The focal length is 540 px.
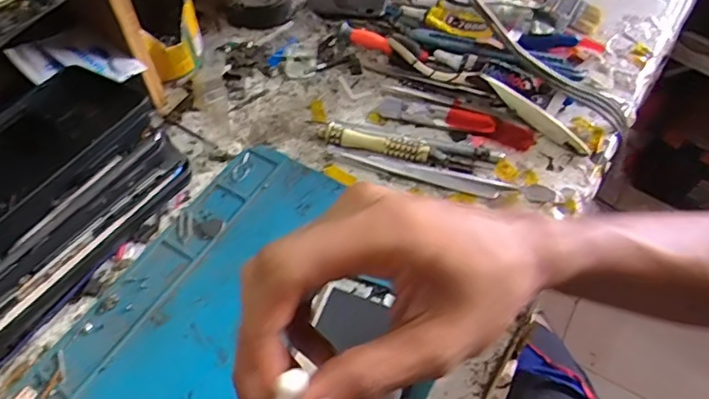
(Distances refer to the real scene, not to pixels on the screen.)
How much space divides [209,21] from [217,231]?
236mm

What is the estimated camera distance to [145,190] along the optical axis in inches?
13.43

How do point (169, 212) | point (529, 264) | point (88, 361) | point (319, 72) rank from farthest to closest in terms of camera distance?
point (319, 72) → point (169, 212) → point (88, 361) → point (529, 264)

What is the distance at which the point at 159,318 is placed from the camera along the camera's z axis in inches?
12.89

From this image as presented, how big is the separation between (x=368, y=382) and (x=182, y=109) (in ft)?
1.062

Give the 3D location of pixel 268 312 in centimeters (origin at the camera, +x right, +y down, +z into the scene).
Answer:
(-2.6, 3.3, 16.0)

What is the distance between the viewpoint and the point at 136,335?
32.3 cm

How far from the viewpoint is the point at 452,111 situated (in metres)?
0.426

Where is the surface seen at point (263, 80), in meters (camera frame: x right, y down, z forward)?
(-0.077, -0.101, 0.455)

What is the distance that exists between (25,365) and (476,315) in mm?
269

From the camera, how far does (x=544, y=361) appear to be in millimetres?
665

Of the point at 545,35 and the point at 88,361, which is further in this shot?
the point at 545,35

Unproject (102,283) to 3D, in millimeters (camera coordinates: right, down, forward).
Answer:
(-160, 54, 343)

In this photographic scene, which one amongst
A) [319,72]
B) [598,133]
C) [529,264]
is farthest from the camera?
[319,72]

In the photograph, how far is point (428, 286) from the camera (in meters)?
0.183

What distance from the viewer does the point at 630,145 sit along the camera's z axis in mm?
1390

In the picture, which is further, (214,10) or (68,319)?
(214,10)

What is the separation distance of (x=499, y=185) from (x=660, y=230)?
4.36 inches

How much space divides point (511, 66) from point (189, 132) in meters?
0.260

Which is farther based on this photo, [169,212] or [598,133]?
[598,133]

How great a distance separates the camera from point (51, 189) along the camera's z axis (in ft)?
0.951

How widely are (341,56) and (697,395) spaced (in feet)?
3.428

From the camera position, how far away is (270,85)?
1.480 feet
